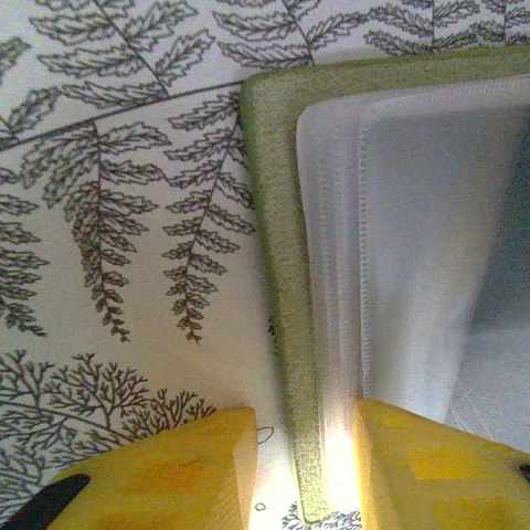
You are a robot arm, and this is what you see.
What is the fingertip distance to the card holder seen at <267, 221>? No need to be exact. 5cm.
